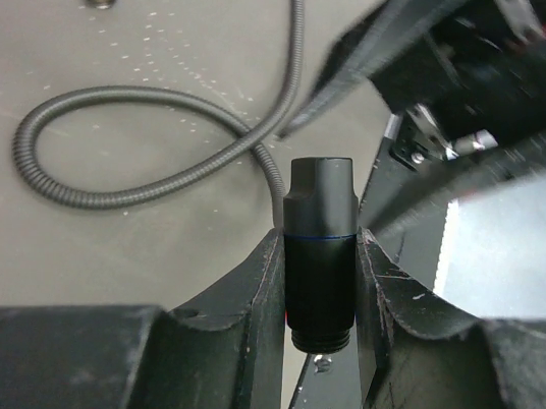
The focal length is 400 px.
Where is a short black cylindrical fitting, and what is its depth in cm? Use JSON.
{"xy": [321, 205], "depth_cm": 12.4}
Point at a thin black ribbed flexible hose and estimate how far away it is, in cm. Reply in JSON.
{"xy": [24, 143], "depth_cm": 29.1}
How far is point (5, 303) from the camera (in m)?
0.260
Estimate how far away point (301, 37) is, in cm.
47.5
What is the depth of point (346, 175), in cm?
12.8
